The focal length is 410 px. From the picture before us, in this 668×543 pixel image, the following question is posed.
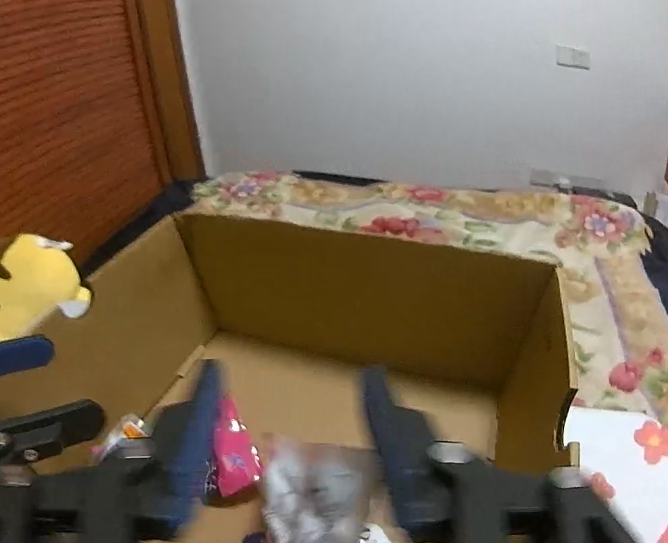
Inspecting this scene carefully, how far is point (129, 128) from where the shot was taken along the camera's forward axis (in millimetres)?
1000

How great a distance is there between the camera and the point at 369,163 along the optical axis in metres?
2.047

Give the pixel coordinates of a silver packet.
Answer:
(322, 499)

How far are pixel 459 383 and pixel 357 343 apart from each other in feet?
0.299

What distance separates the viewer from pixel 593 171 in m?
1.700

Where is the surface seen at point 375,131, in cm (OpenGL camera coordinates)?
(21.4, 68.0, -193.6)

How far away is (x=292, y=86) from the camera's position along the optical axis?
1903mm

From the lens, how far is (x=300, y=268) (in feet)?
1.024

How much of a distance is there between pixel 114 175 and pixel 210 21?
1308 millimetres

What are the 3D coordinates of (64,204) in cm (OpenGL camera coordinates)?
(-63.7, 16.1, -82.5)

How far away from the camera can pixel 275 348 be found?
0.364 meters

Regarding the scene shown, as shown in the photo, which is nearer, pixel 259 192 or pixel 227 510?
pixel 227 510

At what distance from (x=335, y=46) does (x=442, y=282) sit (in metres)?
1.801

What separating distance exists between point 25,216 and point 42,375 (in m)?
0.722

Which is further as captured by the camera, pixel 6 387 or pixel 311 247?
pixel 311 247

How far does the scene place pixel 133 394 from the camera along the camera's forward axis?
29.0 cm

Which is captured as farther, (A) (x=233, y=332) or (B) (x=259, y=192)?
(B) (x=259, y=192)

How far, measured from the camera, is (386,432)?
3.57 inches
